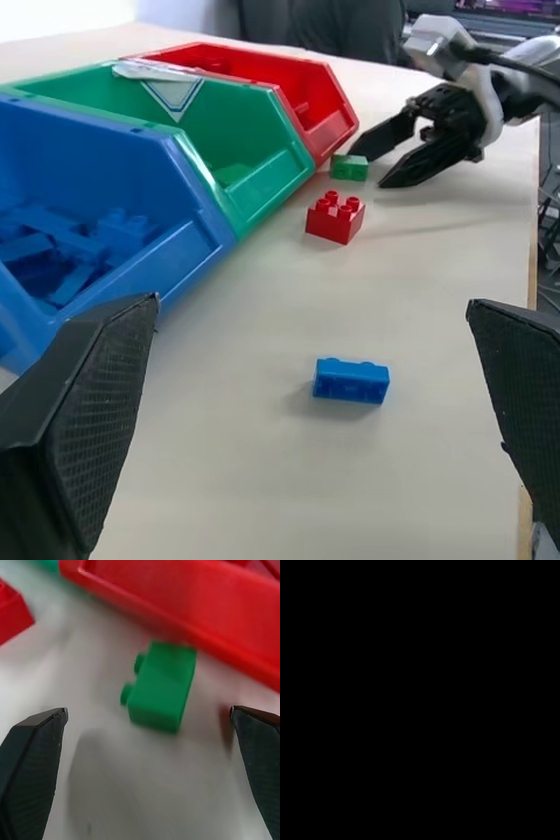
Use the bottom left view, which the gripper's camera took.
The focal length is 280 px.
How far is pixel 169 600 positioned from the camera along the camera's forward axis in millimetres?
81

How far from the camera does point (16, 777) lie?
0.200 feet

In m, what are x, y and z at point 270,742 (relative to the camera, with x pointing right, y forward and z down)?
(0.035, 0.074, 0.011)

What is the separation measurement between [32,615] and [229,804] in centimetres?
12.7

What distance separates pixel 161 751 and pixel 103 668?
0.045 metres

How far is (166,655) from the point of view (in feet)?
0.316

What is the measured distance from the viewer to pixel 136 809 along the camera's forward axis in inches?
3.66

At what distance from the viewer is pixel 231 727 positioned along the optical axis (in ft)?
0.343

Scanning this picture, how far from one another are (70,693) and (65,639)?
0.031 metres

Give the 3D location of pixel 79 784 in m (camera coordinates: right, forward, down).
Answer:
(-0.021, 0.098, 0.030)

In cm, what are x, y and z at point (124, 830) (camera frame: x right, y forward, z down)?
(-0.5, 9.0, 4.2)

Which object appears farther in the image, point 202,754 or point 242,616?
point 202,754

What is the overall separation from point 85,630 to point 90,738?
5.7cm

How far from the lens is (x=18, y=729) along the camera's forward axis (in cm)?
7.3

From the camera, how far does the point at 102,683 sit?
4.62 inches

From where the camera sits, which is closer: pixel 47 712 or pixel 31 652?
pixel 47 712

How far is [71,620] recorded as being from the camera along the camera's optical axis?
0.453ft

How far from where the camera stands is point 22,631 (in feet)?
0.450

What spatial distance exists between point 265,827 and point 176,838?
0.029 metres

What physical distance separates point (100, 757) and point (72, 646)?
0.188 feet
